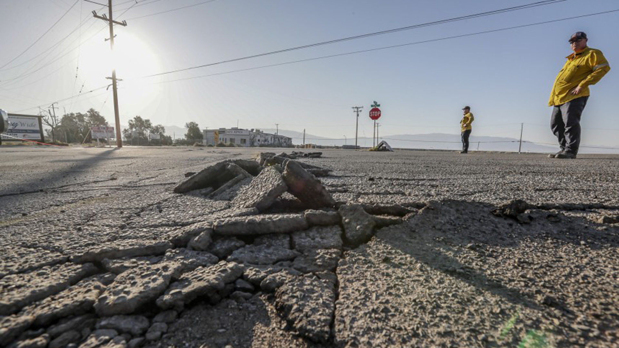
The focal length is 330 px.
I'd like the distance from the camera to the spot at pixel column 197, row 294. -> 57.8 inches
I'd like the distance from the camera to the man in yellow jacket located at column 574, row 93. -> 177.0 inches
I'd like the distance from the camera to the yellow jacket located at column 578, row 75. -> 177.1 inches
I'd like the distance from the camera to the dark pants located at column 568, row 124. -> 184.1 inches
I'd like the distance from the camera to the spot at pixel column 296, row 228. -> 72.1 inches
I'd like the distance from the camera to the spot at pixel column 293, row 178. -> 83.0 inches
